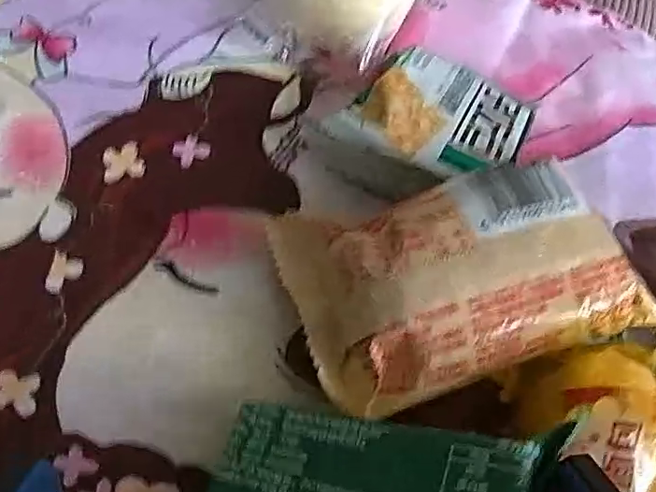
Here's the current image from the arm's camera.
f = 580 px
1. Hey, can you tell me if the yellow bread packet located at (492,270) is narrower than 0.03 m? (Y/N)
N
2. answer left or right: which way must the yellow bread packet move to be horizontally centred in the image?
left
